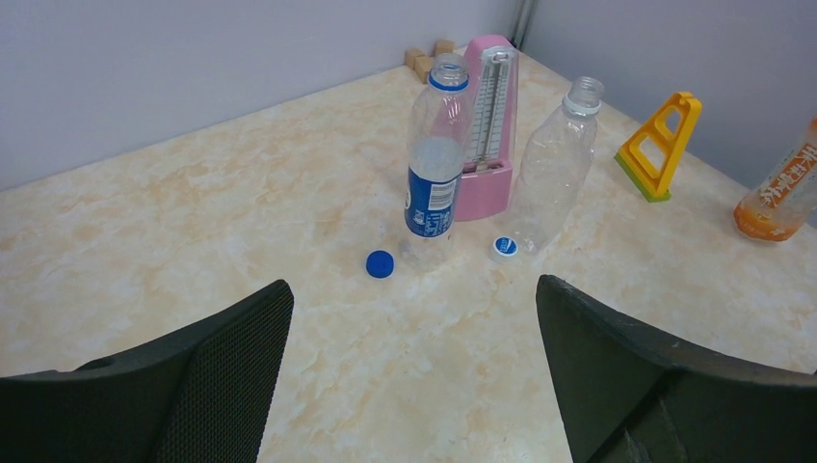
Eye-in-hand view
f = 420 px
- In the picture, do the jaws of the gripper sit to the left or to the right of the pink metronome?
[a] right
[b] left
- b
- Would the blue cap at pixel (382,260) come within reach after the fingertips travel 76 cm straight toward it?
[a] Yes
[b] No
- a
- Down or up in the picture: which way must the blue cap at pixel (382,260) go to end up at the pink metronome?
[a] up
[b] down
- a
